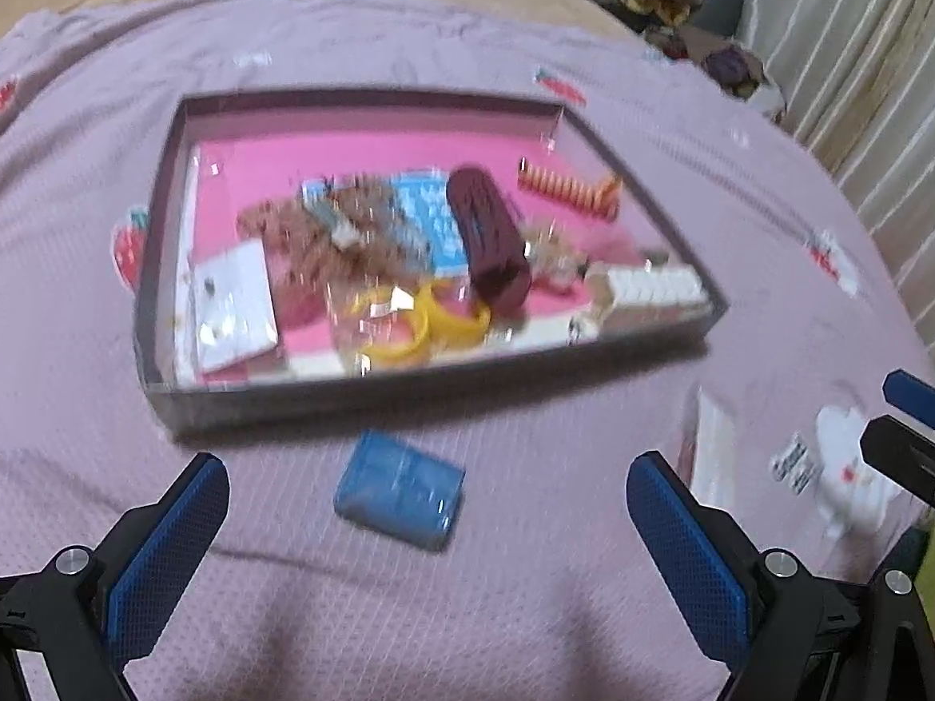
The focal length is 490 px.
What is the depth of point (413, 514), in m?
0.171
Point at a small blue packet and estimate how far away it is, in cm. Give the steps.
Pixel: (399, 489)
Edges: (344, 470), (459, 512)
Apparent size = sqrt((459 - 344)^2 + (512 - 470)^2) = 122 px
Actual size ≈ 4.6 cm
Distance from the camera = focal length * actual size / apparent size = 490 * 4.6 / 122 = 18.5 cm
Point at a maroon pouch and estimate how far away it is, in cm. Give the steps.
Pixel: (490, 238)
Edges: (463, 249), (522, 233)
Apparent size = sqrt((522 - 463)^2 + (249 - 233)^2) = 61 px
Actual size ≈ 3.4 cm
Distance from the camera = focal length * actual size / apparent size = 490 * 3.4 / 61 = 27.3 cm
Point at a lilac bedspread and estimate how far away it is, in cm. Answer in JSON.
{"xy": [25, 312], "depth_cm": 19.6}
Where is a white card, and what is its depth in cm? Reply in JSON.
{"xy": [234, 312], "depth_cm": 21.1}
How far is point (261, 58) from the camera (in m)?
0.379
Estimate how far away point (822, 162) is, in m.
1.209
